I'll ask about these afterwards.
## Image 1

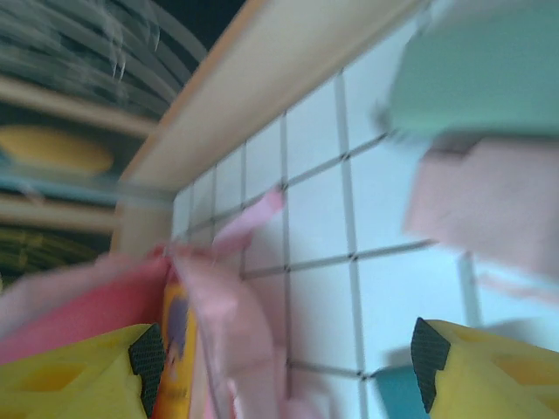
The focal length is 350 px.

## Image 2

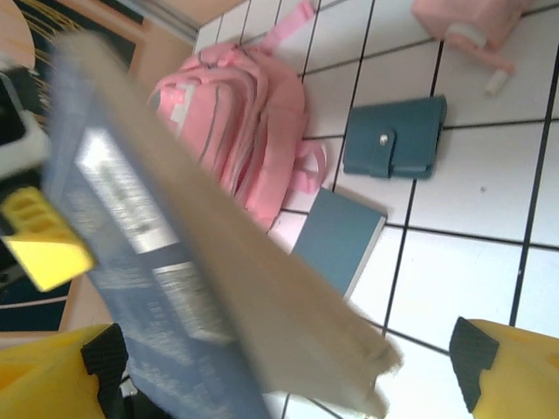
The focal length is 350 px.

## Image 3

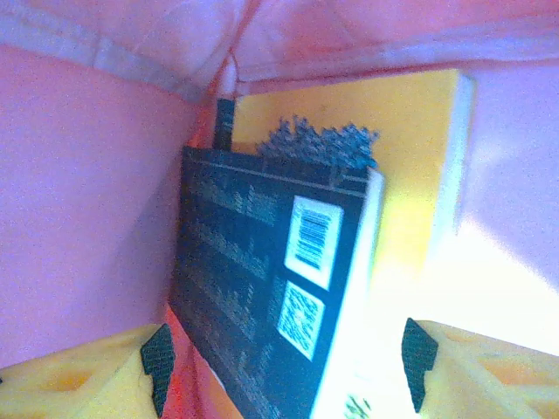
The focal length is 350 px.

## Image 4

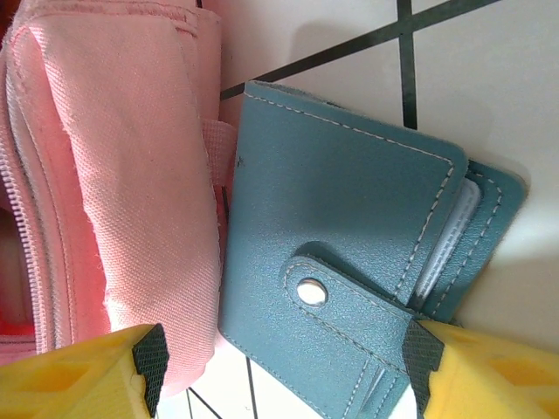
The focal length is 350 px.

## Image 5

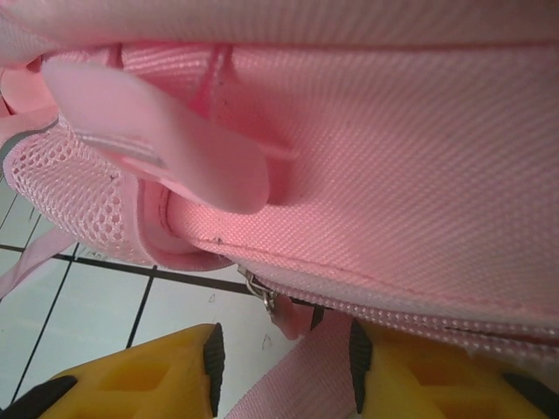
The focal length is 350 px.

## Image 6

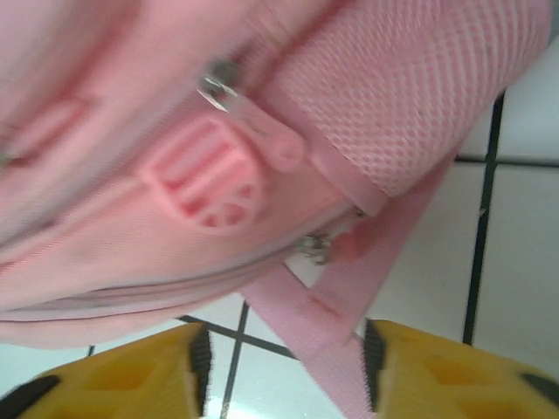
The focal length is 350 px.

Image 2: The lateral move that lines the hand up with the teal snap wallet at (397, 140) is 115 mm to the right.
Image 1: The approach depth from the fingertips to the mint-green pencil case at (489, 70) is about 140 mm.
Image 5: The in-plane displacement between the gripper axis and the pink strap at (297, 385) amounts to 4 mm to the right and 23 mm down.
